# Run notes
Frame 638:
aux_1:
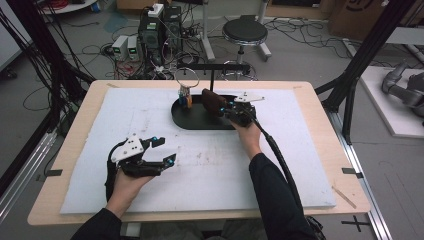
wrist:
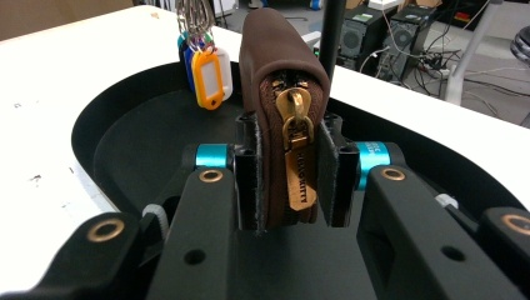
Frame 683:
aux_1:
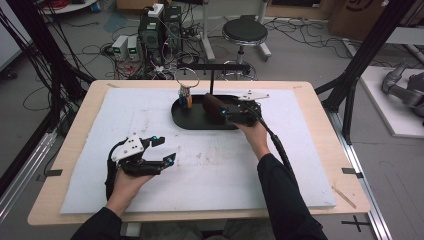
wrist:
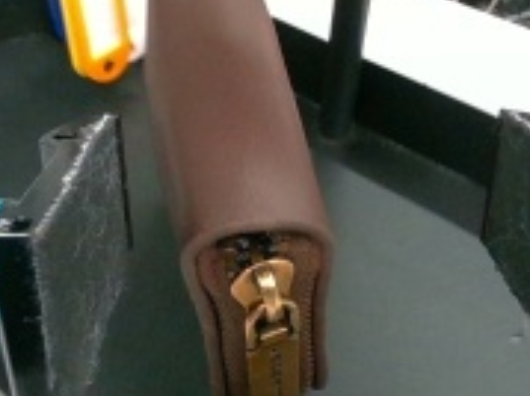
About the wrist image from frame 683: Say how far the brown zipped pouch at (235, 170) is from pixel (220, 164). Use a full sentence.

From the brown zipped pouch at (235, 170) to pixel (220, 164) it is 0.3 centimetres.

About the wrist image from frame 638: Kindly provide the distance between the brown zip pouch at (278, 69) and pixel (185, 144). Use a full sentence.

The Euclidean distance from the brown zip pouch at (278, 69) to pixel (185, 144) measures 13.7 centimetres.

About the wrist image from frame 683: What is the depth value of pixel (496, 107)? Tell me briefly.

In camera coordinates, pixel (496, 107) has a depth of 28.0 centimetres.

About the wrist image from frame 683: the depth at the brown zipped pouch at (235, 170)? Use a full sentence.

Seen from the camera, the brown zipped pouch at (235, 170) lies at a depth of 10.4 centimetres.

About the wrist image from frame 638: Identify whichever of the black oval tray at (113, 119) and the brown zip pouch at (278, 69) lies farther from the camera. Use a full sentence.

When the black oval tray at (113, 119) and the brown zip pouch at (278, 69) are compared by camera distance, the farther is the black oval tray.

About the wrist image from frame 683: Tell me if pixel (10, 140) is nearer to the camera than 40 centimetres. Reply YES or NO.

YES

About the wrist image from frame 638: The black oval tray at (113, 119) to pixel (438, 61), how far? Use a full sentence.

A string stretched from the black oval tray at (113, 119) to pixel (438, 61) would measure 187.6 centimetres.

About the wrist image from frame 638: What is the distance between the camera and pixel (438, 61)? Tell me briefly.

Pixel (438, 61) is at a depth of 161.2 centimetres.

